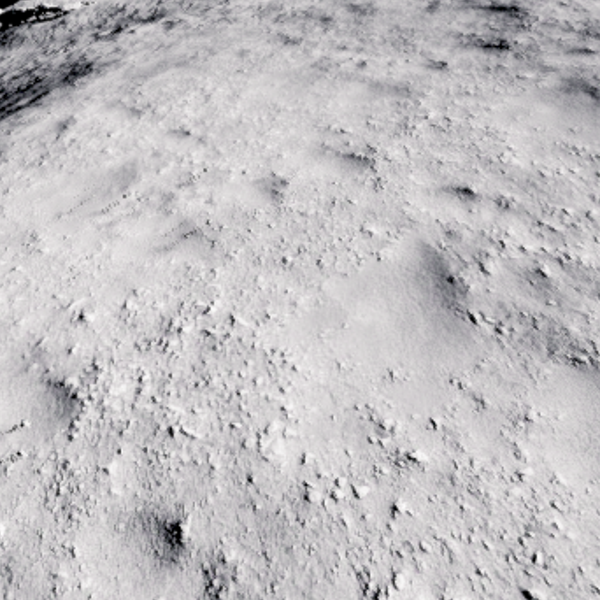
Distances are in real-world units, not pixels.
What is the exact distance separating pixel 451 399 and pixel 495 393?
292mm

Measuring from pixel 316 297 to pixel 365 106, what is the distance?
158 inches

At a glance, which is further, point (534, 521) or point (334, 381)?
point (334, 381)

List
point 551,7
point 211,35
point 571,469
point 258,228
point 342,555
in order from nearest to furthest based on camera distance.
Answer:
1. point 342,555
2. point 571,469
3. point 258,228
4. point 551,7
5. point 211,35

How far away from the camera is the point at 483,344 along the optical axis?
4246mm

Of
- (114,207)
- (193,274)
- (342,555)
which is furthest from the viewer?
(114,207)

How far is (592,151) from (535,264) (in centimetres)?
206

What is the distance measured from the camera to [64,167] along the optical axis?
7.23 m

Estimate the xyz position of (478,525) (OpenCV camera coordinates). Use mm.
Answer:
(970, 1215, 3336)

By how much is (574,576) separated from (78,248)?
16.2 ft

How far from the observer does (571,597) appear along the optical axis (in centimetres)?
305

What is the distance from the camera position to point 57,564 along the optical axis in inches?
136

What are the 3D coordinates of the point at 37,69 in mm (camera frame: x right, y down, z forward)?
(-9139, -8034, 18220)

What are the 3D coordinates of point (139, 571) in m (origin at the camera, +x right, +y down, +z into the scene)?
(-0.92, 1.51, 3.37)

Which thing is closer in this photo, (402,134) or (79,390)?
(79,390)

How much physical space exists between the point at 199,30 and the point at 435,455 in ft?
48.2

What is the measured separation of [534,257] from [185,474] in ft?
10.9

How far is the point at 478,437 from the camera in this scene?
3717mm

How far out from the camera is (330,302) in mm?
4744

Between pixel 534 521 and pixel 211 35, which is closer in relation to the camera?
pixel 534 521

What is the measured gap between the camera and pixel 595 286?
4.55m

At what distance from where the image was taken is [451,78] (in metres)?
8.03

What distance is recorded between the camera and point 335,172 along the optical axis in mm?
6384
